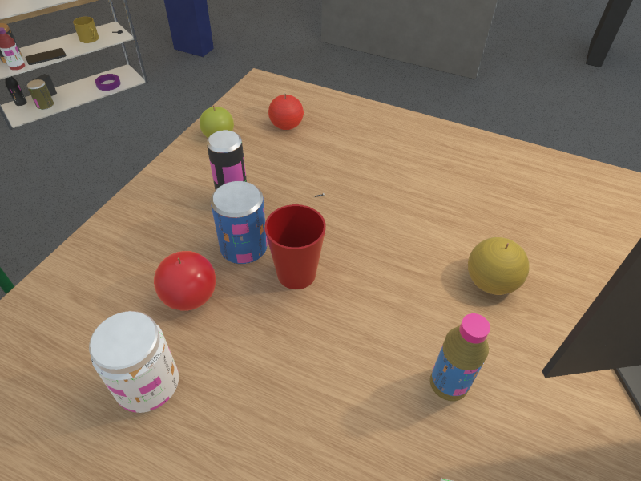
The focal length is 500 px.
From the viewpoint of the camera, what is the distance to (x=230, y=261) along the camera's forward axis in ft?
2.506

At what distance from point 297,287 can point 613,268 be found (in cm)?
49.0

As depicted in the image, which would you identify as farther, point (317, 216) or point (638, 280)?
point (317, 216)

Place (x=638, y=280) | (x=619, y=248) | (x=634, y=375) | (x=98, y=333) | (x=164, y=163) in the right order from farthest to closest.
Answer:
(x=164, y=163)
(x=619, y=248)
(x=634, y=375)
(x=98, y=333)
(x=638, y=280)

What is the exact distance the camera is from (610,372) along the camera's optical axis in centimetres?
65.8

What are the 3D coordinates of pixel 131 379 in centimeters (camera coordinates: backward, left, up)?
(-54.3, 20.6, -15.1)

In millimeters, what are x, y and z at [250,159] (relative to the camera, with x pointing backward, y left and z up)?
(-934, 131, 152)

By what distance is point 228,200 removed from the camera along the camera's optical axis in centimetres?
70.2

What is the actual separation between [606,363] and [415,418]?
0.731 ft

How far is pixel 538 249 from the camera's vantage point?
798mm

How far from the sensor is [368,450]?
0.585 m

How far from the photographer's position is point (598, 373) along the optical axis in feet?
2.151

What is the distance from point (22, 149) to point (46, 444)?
183.0 cm

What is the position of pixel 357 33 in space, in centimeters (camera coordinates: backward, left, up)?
(-257.5, -19.2, 106.7)

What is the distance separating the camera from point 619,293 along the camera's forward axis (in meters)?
0.405

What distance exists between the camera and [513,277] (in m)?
0.686

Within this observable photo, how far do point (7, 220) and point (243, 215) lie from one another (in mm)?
1493

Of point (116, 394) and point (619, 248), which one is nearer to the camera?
point (116, 394)

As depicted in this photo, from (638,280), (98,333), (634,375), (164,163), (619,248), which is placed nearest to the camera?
(638,280)

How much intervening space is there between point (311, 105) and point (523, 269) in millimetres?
574

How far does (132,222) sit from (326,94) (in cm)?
50.3

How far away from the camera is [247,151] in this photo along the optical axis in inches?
37.38

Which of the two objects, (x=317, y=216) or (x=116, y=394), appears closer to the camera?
(x=116, y=394)
